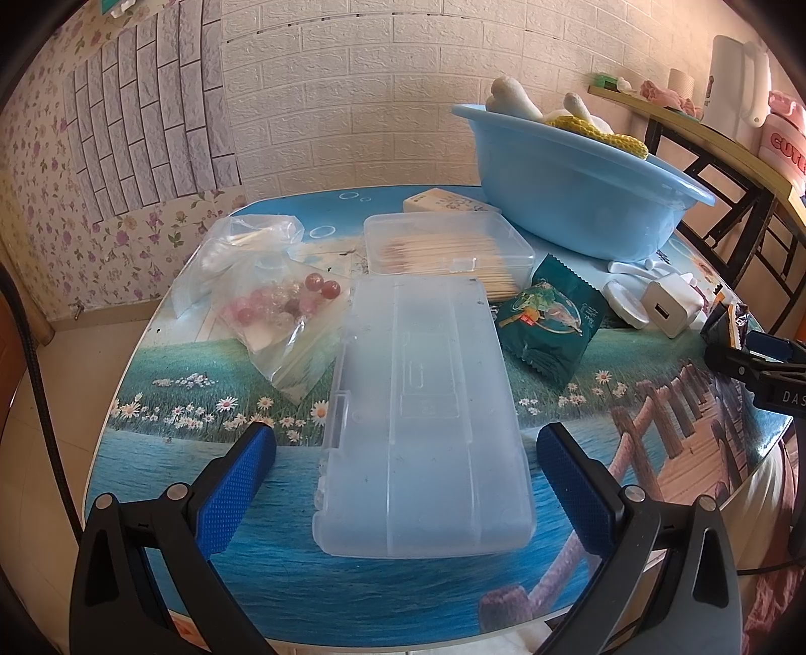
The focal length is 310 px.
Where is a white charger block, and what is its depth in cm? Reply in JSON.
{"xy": [670, 301], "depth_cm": 14.6}
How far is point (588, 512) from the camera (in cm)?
6.4
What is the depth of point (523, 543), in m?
0.07
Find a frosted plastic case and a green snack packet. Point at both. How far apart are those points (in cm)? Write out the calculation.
Frosted plastic case: at (423, 467), depth ~ 7.8 cm
Green snack packet: at (549, 324), depth ~ 14.3 cm
Difference across the image ~ 7.9 cm
Depth difference = 14.3 - 7.8 = 6.5 cm
Straight-line distance = sqrt(difference across the image**2 + depth difference**2) = sqrt(7.9**2 + 6.5**2) = 10.2 cm
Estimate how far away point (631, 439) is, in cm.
10.8
